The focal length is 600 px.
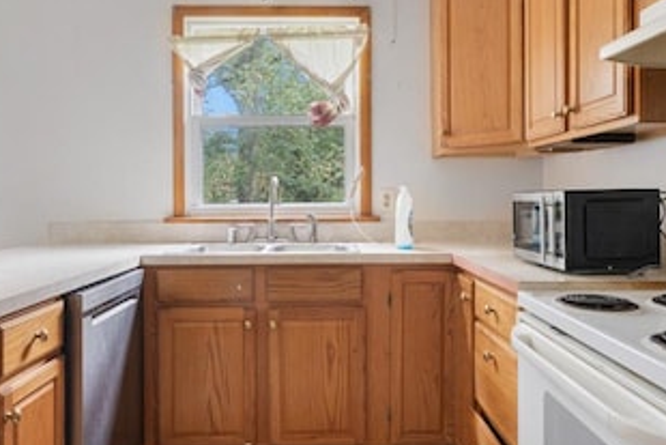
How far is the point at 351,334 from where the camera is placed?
239cm

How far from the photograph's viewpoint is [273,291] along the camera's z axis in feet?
7.82

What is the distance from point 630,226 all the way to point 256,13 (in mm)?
2014

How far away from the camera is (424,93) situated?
296 centimetres

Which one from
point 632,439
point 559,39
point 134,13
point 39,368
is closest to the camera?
point 632,439

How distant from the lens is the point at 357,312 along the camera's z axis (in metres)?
2.39

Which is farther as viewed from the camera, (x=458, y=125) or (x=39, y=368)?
(x=458, y=125)

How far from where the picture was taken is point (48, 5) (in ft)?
9.62

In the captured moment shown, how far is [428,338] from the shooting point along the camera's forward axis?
239cm

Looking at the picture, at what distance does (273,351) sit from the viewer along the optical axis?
239 centimetres

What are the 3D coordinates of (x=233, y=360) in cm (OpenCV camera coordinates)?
(-39, 54, 239)

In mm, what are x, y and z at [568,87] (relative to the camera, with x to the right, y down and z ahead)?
(785, -451, 1963)

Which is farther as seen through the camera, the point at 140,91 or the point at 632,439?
the point at 140,91

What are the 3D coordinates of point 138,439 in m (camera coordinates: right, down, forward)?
(-0.75, 0.84, 2.35)

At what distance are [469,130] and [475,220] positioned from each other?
553 mm

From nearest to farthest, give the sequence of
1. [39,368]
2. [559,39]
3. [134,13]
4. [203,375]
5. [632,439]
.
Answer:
[632,439]
[39,368]
[559,39]
[203,375]
[134,13]

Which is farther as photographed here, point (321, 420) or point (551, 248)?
point (321, 420)

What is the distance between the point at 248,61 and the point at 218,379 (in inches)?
61.1

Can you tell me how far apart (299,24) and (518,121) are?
1.20 metres

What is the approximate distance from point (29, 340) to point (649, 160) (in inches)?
78.1

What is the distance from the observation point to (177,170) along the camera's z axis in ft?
9.71

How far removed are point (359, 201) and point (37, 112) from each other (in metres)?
1.64

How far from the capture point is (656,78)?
1559 mm
